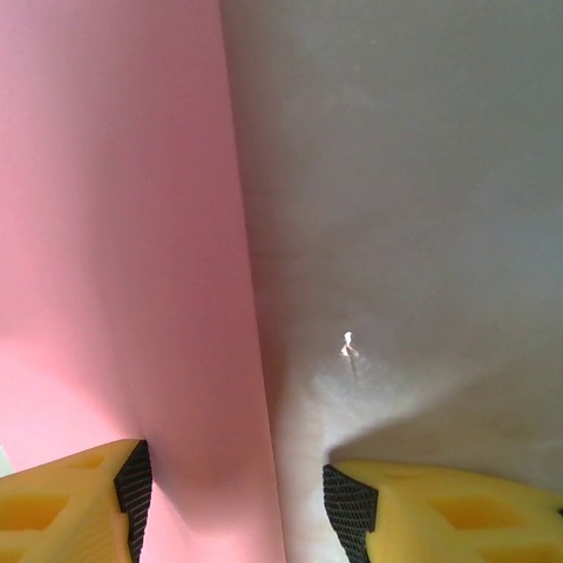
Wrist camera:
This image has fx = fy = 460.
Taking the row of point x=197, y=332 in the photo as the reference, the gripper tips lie below it.
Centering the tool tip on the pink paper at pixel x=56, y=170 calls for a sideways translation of 0.030 m to the left.
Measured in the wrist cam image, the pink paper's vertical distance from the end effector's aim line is 0.058 m up.
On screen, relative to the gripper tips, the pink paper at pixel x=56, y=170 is higher.
